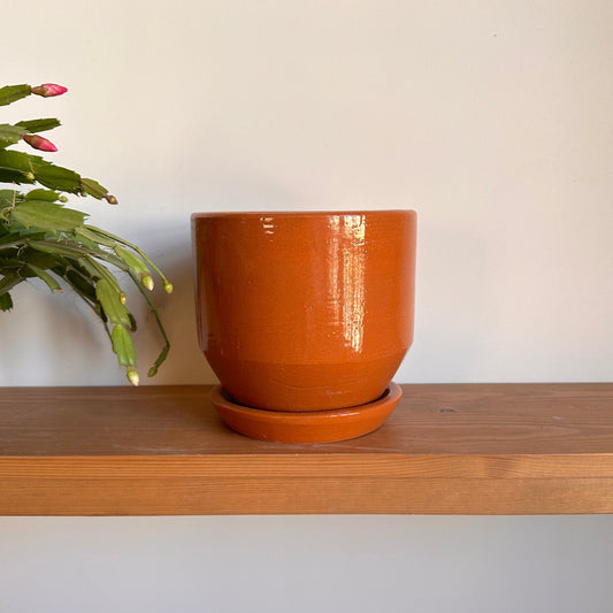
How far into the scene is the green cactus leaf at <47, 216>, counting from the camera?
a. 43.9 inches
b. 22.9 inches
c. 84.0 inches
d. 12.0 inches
b
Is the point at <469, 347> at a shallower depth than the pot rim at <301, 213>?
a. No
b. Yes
a
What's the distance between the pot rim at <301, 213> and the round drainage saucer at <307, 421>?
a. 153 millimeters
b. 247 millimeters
a
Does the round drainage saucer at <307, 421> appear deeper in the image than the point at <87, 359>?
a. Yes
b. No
b
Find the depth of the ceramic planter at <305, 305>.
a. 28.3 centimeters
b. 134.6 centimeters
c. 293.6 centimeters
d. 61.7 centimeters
d
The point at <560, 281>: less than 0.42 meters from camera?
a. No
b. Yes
a
